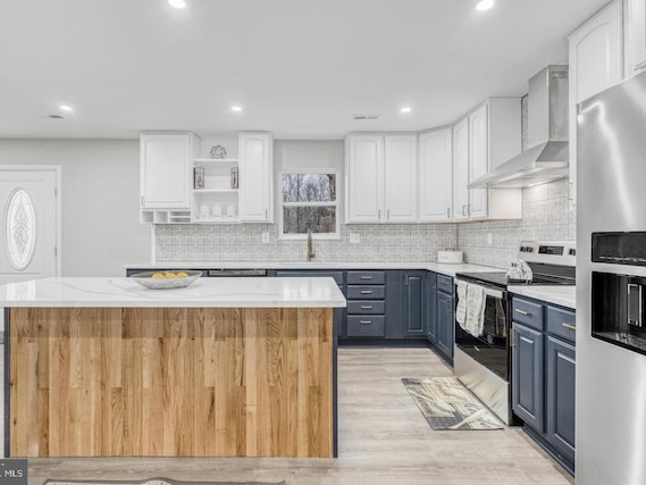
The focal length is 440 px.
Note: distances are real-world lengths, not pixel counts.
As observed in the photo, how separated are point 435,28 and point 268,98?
168 cm

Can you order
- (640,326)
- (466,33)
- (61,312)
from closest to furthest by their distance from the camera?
(640,326)
(61,312)
(466,33)

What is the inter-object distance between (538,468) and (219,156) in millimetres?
4438

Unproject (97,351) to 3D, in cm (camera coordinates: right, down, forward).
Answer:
(-120, 58, 232)

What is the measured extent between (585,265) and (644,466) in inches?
28.1

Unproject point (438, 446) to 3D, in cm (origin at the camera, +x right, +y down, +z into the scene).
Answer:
(66, 117, 255)

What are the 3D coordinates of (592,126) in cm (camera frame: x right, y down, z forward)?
(105, -45, 175)

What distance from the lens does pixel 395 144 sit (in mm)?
5112

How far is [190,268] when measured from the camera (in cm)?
484

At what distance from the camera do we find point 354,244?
5.50 m

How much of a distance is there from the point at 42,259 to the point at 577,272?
5804 millimetres

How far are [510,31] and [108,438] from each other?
3.30 meters

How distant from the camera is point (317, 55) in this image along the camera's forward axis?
3031 mm

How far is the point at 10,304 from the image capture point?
2.04m

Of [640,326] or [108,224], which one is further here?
[108,224]

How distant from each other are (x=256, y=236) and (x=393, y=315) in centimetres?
193

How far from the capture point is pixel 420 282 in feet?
15.7

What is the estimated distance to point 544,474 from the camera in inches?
89.6

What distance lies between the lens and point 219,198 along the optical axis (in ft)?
17.6

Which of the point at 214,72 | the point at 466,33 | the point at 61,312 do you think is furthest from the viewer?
the point at 214,72

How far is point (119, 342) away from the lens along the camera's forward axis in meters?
2.33

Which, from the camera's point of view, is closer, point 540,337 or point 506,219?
point 540,337

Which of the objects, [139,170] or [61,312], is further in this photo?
[139,170]
